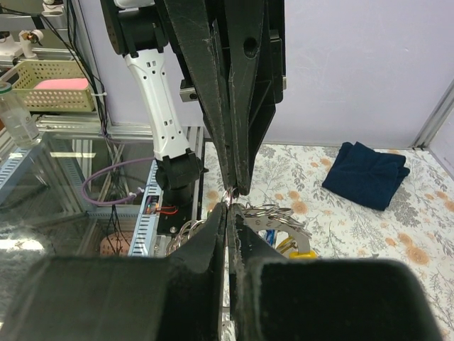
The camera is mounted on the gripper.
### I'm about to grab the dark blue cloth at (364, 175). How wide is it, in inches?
6.8

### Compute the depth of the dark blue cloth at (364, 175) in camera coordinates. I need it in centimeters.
71.2

